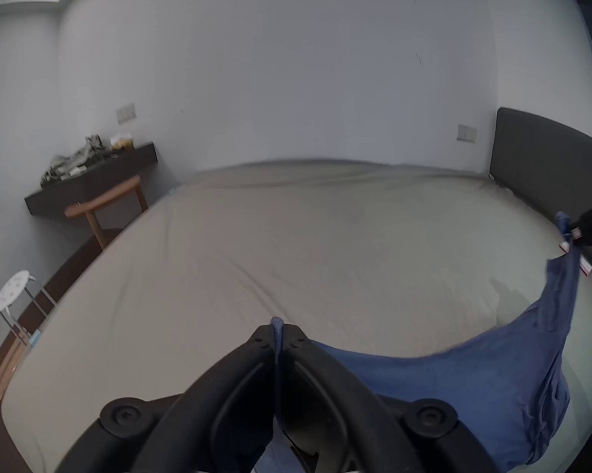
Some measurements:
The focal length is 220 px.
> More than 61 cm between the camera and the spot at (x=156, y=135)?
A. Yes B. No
A
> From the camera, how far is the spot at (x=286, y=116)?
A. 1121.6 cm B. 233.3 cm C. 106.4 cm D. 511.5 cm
C
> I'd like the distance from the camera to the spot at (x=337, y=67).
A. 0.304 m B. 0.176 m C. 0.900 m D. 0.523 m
C
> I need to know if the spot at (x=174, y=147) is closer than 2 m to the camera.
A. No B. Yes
B
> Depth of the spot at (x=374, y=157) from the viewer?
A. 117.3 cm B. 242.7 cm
A
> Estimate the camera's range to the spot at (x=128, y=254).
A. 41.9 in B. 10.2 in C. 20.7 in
C
